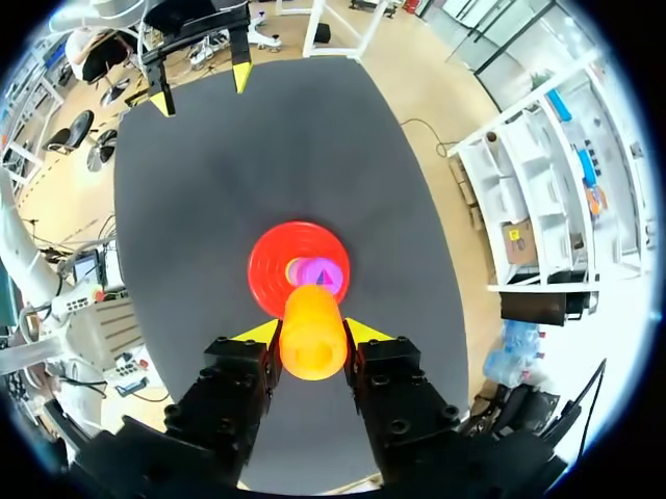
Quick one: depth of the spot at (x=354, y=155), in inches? I'd say 16.4 in.
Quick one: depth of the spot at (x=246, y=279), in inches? I'd say 13.9 in.
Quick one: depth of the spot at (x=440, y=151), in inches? I'd say 52.7 in.
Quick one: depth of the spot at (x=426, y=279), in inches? I'd say 16.3 in.
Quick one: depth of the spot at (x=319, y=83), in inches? I'd say 16.9 in.
